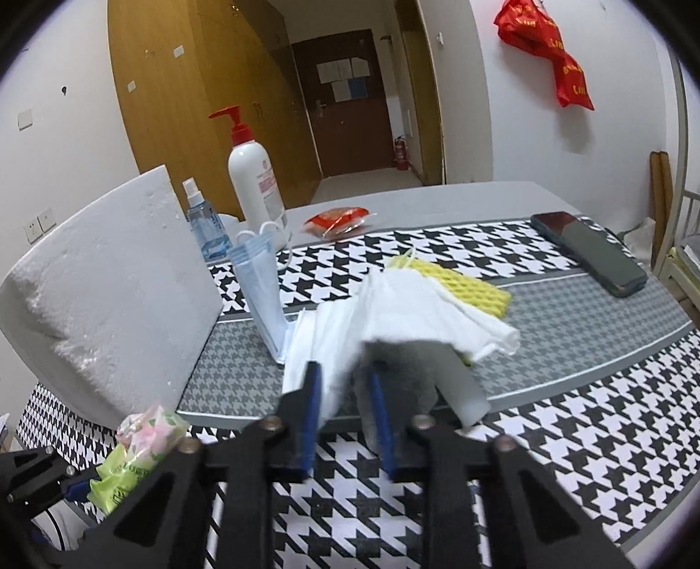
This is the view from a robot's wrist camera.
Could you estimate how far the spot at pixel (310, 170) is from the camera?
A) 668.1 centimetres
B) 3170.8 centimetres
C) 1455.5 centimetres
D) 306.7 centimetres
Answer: D)
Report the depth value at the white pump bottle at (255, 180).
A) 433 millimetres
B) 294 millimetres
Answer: B)
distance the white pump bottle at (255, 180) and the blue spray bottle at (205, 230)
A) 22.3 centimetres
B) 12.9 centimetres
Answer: B)
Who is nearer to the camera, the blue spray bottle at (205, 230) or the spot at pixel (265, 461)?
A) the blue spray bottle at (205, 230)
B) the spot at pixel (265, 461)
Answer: B)
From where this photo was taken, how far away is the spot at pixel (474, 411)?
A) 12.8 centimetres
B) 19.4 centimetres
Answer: A)
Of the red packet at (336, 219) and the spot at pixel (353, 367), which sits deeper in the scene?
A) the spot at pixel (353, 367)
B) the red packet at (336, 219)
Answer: B)
